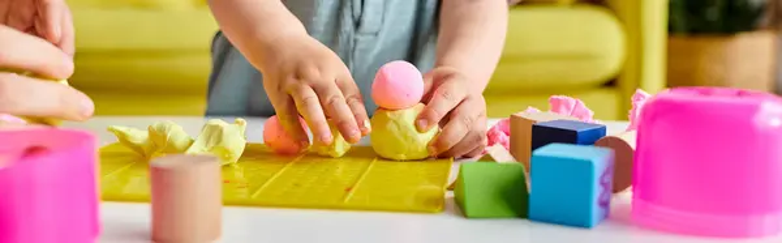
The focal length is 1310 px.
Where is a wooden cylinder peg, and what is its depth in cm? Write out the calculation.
Position in the image: (621, 157)
Opposite edges: (619, 133), (623, 190)
Apparent size = √((623 − 619)² + (190 − 133)²) = 57 px
Actual size ≈ 3.0 cm
Depth = focal length × actual size / apparent size = 1310 × 3.0 / 57 = 68.9 cm
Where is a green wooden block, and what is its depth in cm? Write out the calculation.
Position in the image: (492, 190)
Opposite edges: (455, 187), (528, 194)
Apparent size = √((528 − 455)² + (194 − 187)²) = 73 px
Actual size ≈ 3.7 cm
Depth = focal length × actual size / apparent size = 1310 × 3.7 / 73 = 66.4 cm
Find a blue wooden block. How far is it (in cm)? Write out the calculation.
Position in the image: (571, 184)
Opposite edges: (528, 216), (613, 157)
Apparent size = √((613 − 528)² + (216 − 157)²) = 103 px
Actual size ≈ 5.0 cm
Depth = focal length × actual size / apparent size = 1310 × 5.0 / 103 = 63.6 cm
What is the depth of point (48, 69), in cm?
76.2
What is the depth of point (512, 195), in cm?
65.2
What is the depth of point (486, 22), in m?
1.010
